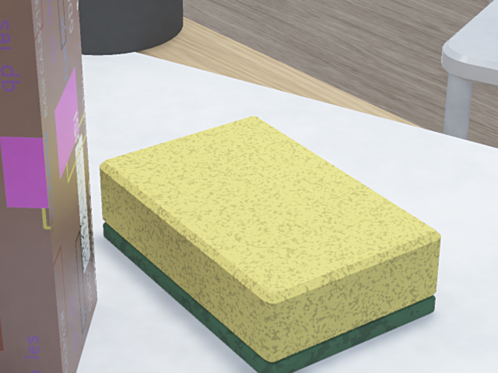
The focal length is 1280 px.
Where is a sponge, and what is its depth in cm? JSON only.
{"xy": [269, 243], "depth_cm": 38.9}
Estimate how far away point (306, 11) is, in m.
2.783
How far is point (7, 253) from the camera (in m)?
0.342
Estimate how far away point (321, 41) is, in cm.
263.5
